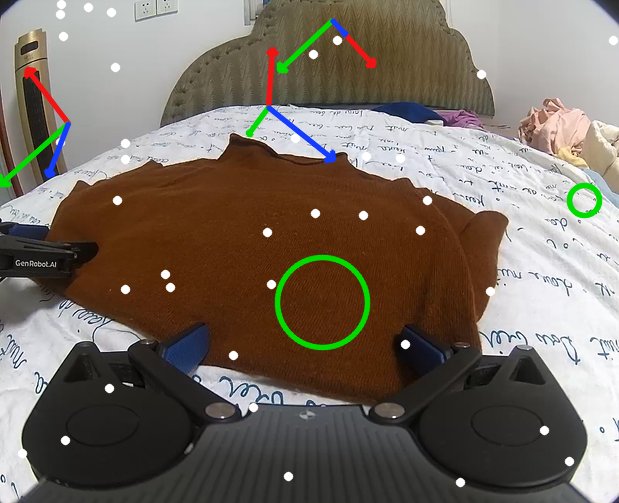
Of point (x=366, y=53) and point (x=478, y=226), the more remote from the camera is point (x=366, y=53).
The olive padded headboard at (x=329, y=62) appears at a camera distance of 106 centimeters.
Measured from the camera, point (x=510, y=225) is 24 centimeters away.
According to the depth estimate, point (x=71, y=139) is 79 centimeters from the camera.
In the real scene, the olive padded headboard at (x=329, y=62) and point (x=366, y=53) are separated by 21 centimeters, point to point.
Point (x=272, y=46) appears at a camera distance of 93 centimeters.
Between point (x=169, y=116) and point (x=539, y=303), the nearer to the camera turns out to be point (x=539, y=303).
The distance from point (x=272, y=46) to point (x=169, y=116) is 50 centimeters.
